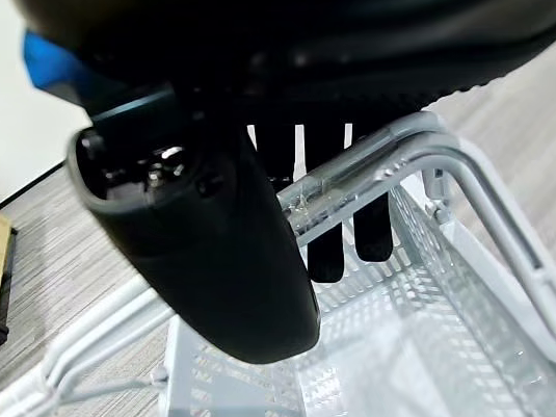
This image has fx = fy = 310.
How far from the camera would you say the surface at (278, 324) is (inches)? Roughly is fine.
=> Close to 3 in.
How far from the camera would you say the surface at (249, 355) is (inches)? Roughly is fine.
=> Close to 3 in.
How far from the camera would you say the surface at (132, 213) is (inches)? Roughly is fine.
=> Close to 2 in.
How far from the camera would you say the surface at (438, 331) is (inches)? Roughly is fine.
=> Close to 12 in.
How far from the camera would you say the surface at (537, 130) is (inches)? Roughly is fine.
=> Close to 35 in.
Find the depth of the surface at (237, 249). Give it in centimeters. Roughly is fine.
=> Estimated at 6 cm.
